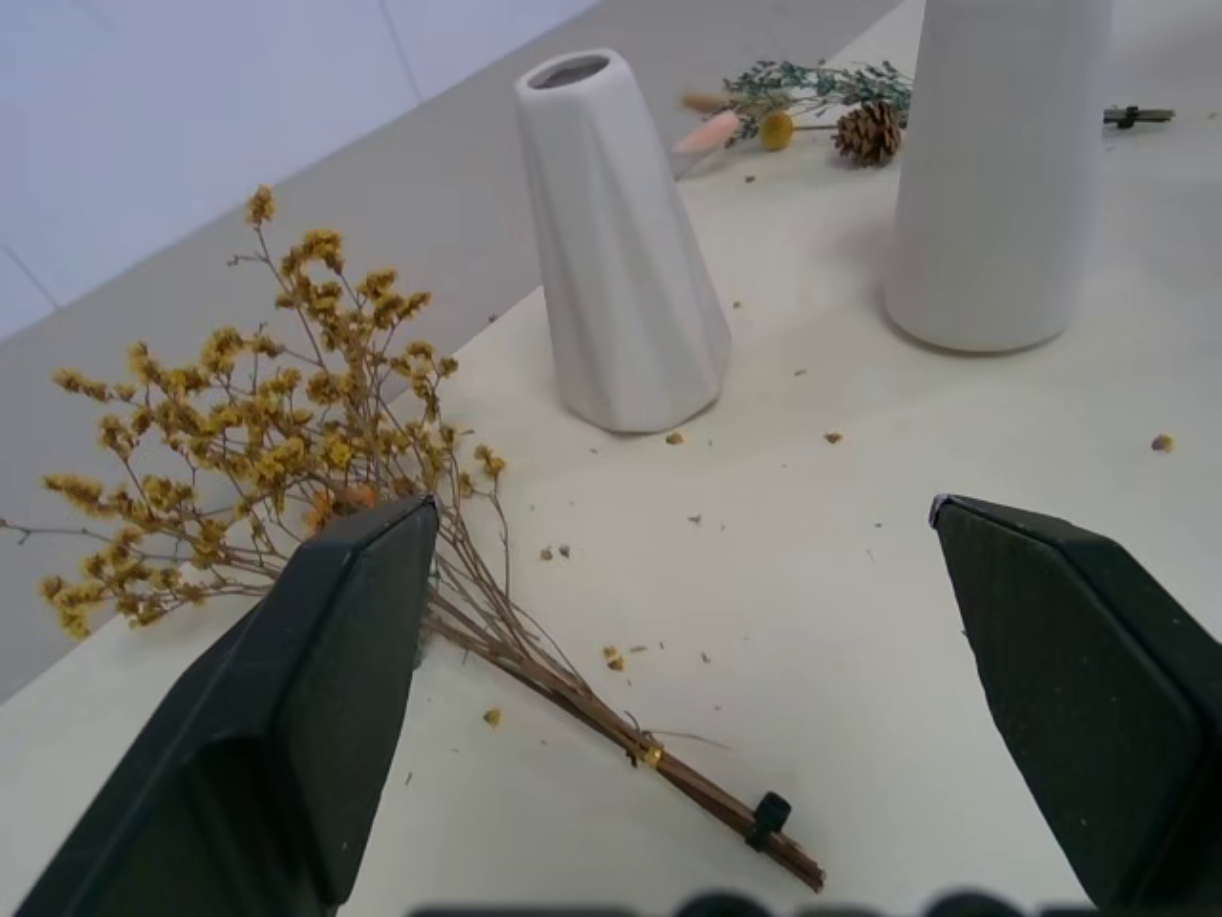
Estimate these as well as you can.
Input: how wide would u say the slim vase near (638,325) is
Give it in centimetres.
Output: About 5.9 cm
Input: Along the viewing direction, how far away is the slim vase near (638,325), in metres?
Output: About 0.292 m
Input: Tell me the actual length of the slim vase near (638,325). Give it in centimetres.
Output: About 14.4 cm
